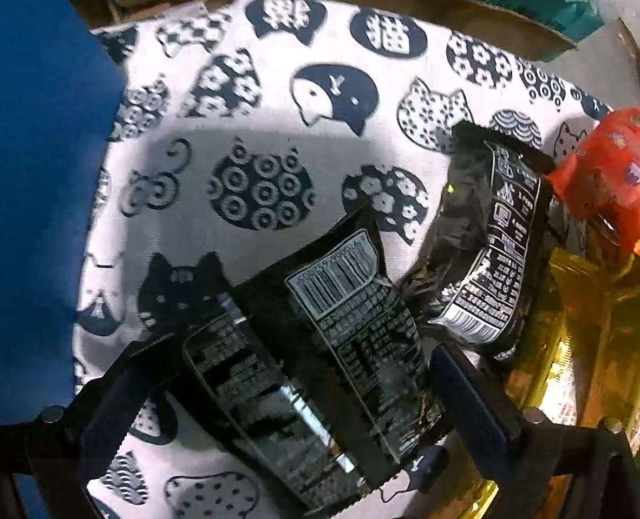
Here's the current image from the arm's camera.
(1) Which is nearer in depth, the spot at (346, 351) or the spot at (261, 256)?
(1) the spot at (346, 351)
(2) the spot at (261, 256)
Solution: 1
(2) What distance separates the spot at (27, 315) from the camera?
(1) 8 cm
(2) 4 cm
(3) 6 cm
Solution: 1
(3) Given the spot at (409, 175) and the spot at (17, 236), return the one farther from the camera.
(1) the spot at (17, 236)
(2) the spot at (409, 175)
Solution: 2
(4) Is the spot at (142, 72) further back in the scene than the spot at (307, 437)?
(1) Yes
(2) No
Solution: 1
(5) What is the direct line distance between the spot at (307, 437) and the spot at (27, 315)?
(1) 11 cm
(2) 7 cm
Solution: 1
